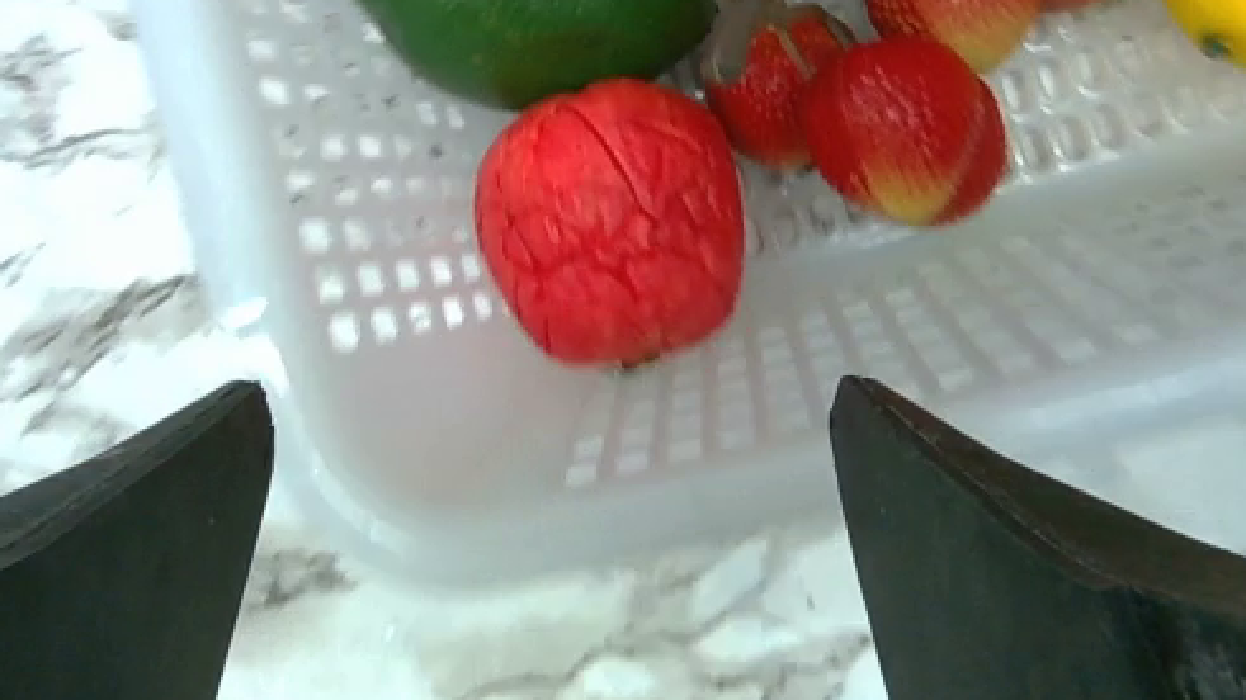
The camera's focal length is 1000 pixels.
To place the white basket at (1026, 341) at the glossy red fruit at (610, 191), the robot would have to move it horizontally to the left in the image.
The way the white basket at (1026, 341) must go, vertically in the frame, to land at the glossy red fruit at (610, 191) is up.
